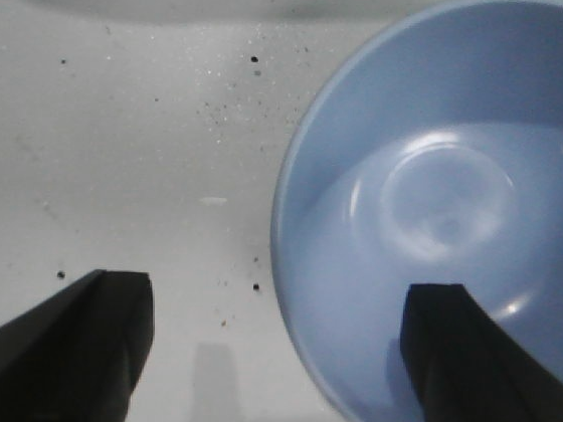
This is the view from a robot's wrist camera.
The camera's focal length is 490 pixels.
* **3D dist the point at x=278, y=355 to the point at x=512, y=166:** 12.0 centimetres
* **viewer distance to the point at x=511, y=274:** 19.6 centimetres
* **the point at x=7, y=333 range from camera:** 8.3 centimetres
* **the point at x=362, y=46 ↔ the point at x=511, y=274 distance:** 11.2 centimetres
